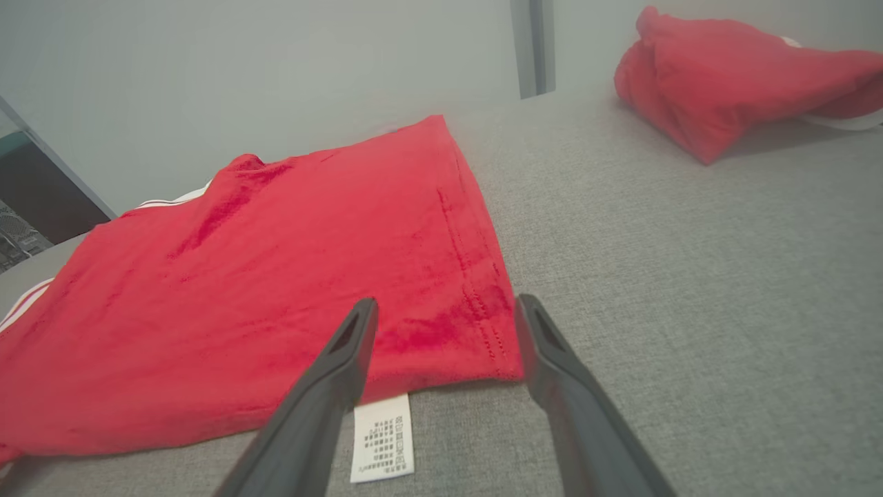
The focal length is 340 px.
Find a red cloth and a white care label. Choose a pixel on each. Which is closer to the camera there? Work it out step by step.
Red cloth: pixel (182, 322), depth: about 21.0 cm
White care label: pixel (384, 440), depth: about 13.5 cm
Compare the depths: 13.5 < 21.0
Closer to the camera: white care label
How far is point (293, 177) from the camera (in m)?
0.338
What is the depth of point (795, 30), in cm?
55.9
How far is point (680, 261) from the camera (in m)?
0.157
